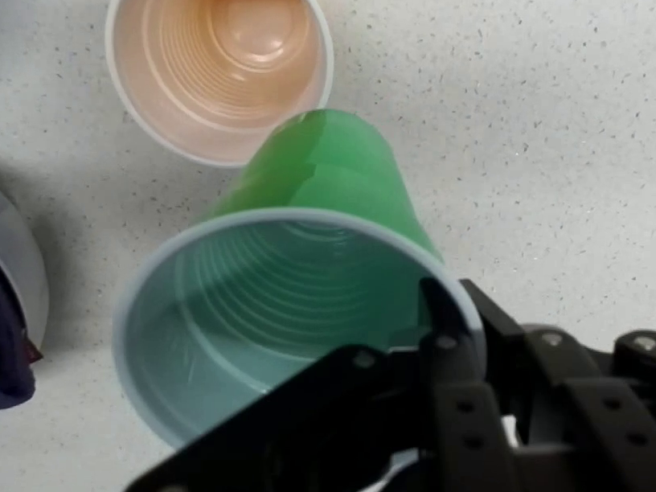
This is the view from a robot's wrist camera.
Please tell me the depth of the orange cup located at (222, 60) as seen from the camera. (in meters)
0.335
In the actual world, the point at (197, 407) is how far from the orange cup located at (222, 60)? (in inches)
8.8
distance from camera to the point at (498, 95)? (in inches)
14.2
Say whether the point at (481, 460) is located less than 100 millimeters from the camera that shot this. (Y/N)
Y
